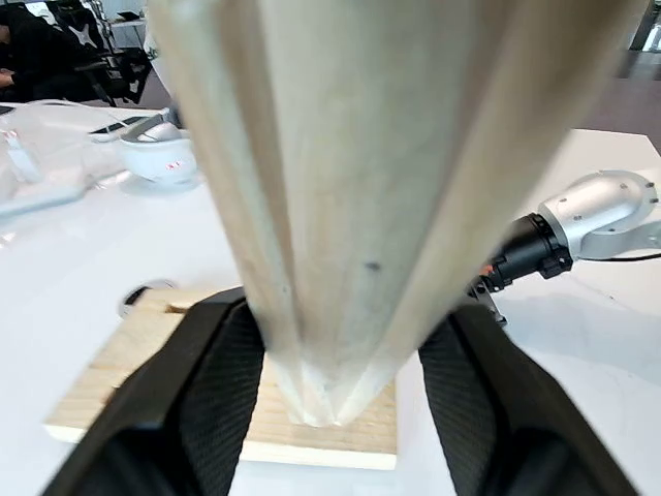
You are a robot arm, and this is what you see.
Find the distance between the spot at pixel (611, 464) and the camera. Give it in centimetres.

4.5 centimetres.

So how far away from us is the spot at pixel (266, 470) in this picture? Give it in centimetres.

Somewhere near 21.5 centimetres.

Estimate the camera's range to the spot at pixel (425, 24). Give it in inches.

I'd estimate 1.2 inches.

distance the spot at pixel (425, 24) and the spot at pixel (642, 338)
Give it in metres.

About 0.372 metres, straight-line.

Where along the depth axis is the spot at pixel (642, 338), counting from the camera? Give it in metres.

0.278 metres from the camera.

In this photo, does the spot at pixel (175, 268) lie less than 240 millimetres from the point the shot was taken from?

No.

